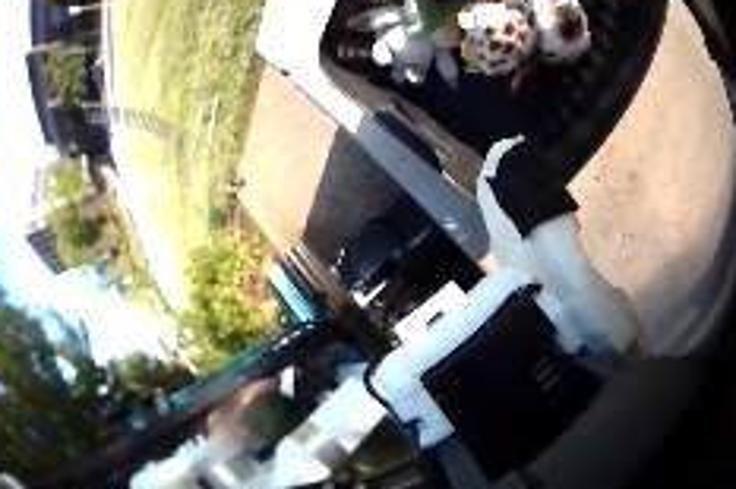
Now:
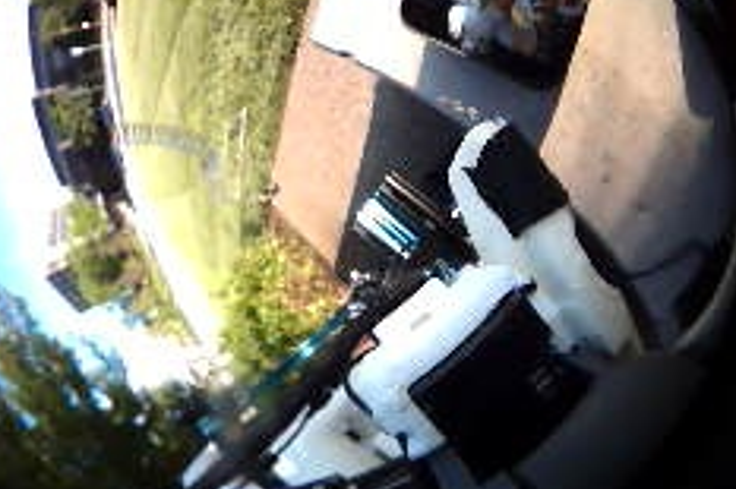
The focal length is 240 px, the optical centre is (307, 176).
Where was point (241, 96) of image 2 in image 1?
[215, 82]
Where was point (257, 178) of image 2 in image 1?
[225, 168]
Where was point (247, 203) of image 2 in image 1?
[215, 191]
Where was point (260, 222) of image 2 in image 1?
[226, 212]
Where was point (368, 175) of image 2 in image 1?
[327, 187]
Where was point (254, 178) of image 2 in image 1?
[222, 167]
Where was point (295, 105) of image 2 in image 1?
[264, 101]
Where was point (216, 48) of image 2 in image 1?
[197, 28]
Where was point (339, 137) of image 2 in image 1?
[302, 142]
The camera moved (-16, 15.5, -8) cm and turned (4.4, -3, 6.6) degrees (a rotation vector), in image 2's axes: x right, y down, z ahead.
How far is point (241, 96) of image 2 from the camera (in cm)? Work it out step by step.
Same point in image 1: (215, 82)
Lens distortion: too large to triangulate
Depth ≈ 203.4 cm
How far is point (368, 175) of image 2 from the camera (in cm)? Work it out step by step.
Same point in image 1: (327, 187)
Lens distortion: small
With the camera's turn undone = (327, 187) rotated by (-4.4, 3, -6.6) degrees = (342, 203)
Shift in y = 203 - 175 = 28 px
Pixels from centre = 203 - 176 = 27 px
Depth = (focal length * move down - pixels from centre * move ahead) / shift = (240 * 15.5 - 27 * (-8)) / 28 = (3720 - (-216)) / 28 = 3936 / 28 = 140.6 cm
